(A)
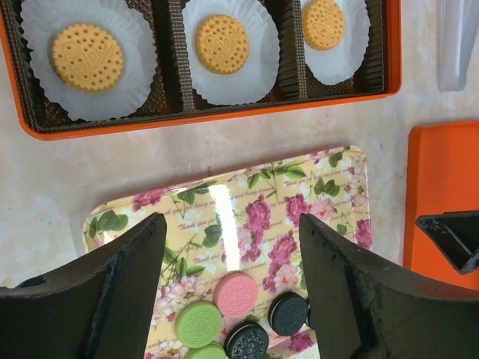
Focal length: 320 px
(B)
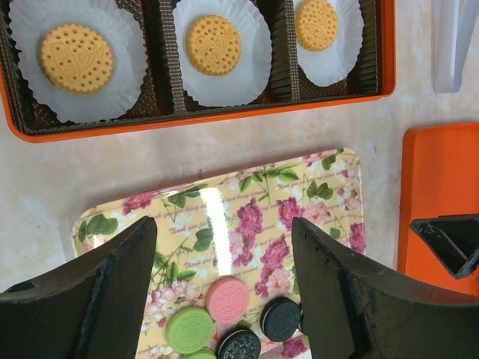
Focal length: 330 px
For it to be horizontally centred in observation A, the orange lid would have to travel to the left.
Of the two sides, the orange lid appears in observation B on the right.
